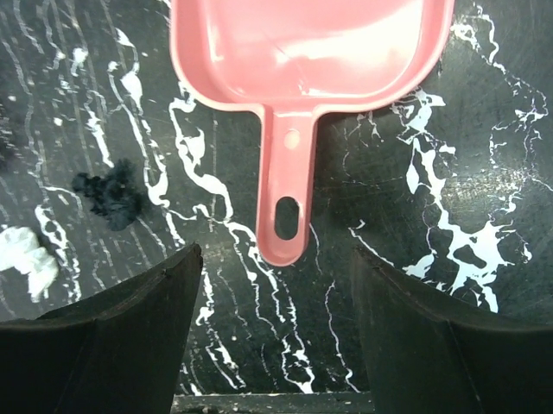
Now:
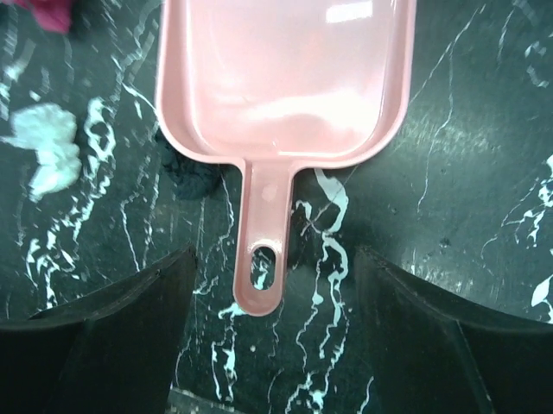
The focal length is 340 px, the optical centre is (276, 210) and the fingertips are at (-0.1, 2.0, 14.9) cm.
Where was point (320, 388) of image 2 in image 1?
[298, 347]
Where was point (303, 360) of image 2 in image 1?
[272, 329]
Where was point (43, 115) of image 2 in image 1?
[4, 239]
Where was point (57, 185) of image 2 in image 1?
[46, 282]
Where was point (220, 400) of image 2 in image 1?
[238, 390]
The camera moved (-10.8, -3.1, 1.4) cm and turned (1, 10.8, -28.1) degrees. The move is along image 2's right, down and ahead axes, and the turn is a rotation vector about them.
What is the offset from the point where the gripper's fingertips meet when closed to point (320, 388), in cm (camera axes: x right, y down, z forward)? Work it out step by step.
Same point in image 1: (298, 347)
Lens distortion: small
Without the rotation = (298, 347) rotated by (-1, -10.8, 28.1) degrees = (165, 335)
Parallax in x = 165 - 320 = -155 px
Pixels from centre = 165 - 276 = -111 px
Depth = (focal length · move right - pixels from centre · move ahead) / parallax = (340 · (-10.8) - (-111) · 1.4) / (-155) = (-3672 - (-155.4)) / (-155) = -3516.6 / (-155) = 22.7 cm
Right of the camera = (x - centre x) · depth / focal length = (320 - 276) · 22.7 / 340 = 2.9 cm
Down from the camera = (y - centre y) · depth / focal length = (388 - 210) · 22.7 / 340 = 11.9 cm
Offset = (right, down, depth) - fingertips = (2.9, 11.9, 22.7) - (-0.1, 2.0, 14.9) = (3.0, 9.9, 7.8) cm
Would the fingertips close on that exact spot? no
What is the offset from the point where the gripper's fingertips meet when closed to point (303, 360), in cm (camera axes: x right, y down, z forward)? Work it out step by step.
Same point in image 1: (272, 329)
Lens distortion: small
Without the rotation = (272, 329) rotated by (-1, -10.8, 28.1) degrees = (149, 307)
Parallax in x = 149 - 303 = -154 px
Pixels from centre = 149 - 276 = -127 px
Depth = (focal length · move right - pixels from centre · move ahead) / parallax = (340 · (-10.8) - (-127) · 1.4) / (-154) = (-3672 - (-177.8)) / (-154) = -3494.2 / (-154) = 22.7 cm
Right of the camera = (x - centre x) · depth / focal length = (303 - 276) · 22.7 / 340 = 1.8 cm
Down from the camera = (y - centre y) · depth / focal length = (360 - 210) · 22.7 / 340 = 10.0 cm
Offset = (right, down, depth) - fingertips = (1.8, 10.0, 22.7) - (-0.1, 2.0, 14.9) = (1.9, 8.0, 7.8) cm
Would the fingertips close on that exact spot? no
